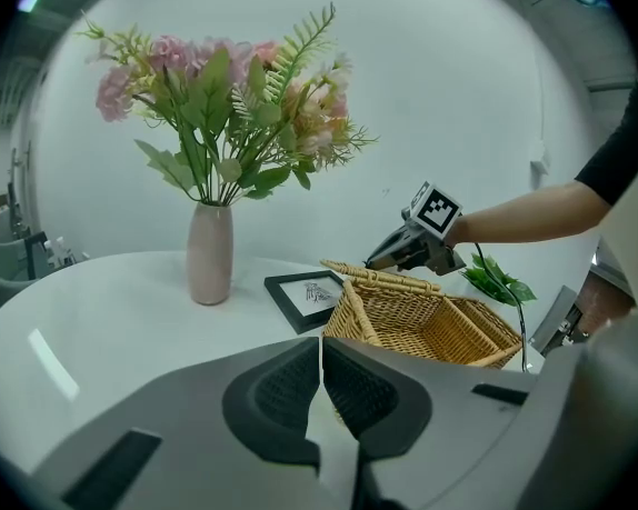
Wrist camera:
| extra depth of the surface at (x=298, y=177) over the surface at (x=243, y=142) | 1.7 in |
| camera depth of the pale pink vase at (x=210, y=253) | 7.0 in |
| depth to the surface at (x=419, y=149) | 12.6 in |
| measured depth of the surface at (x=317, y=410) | 5.0 in |
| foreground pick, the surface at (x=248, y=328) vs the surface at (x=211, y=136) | the surface at (x=211, y=136) |
